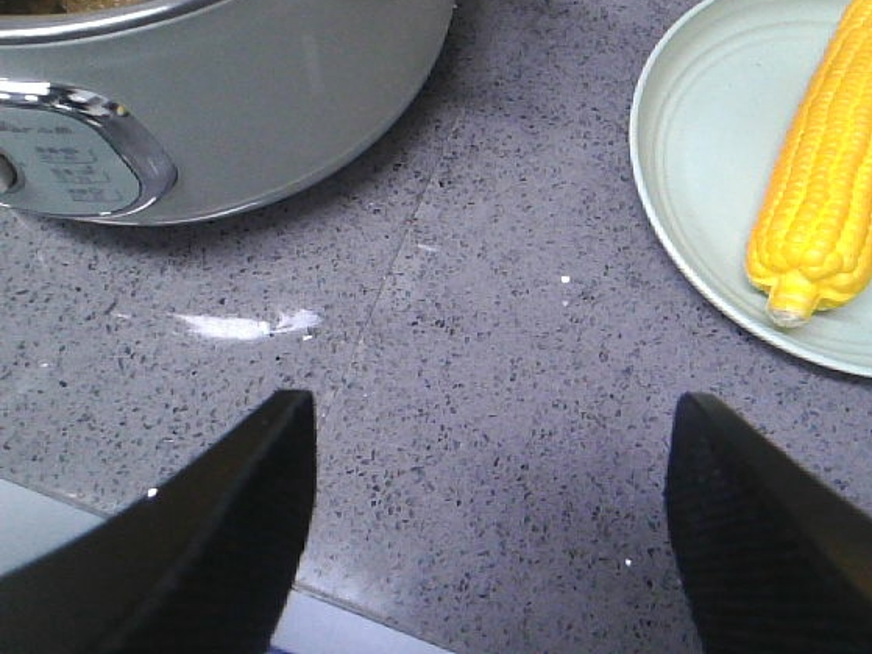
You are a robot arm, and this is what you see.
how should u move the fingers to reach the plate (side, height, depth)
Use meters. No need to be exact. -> right by 0.11 metres, up by 0.02 metres, forward by 0.27 metres
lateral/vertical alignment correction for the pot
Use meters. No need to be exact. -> left by 0.09 metres, up by 0.03 metres
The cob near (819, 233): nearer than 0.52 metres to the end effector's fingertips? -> yes
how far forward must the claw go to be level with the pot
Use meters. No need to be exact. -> 0.15 metres
